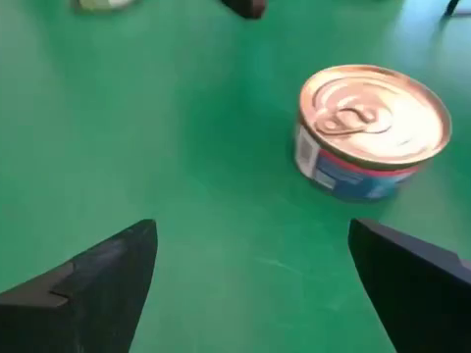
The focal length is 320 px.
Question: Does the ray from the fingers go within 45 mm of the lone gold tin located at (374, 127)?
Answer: nope

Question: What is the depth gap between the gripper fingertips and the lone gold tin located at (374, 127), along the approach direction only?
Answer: 85 mm

